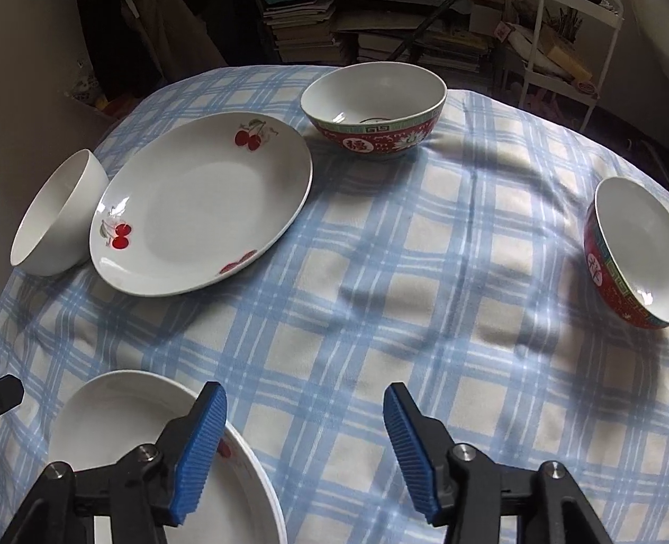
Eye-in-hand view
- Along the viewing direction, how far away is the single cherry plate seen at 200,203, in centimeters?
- around 25.2 centimeters
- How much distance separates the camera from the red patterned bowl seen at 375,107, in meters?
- around 0.273 meters
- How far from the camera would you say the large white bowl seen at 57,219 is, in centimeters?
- around 19.2 centimeters
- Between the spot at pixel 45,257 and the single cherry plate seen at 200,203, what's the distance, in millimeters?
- around 151 millimeters
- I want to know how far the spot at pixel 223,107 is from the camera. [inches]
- around 12.9 inches
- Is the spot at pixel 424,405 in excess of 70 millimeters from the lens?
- yes
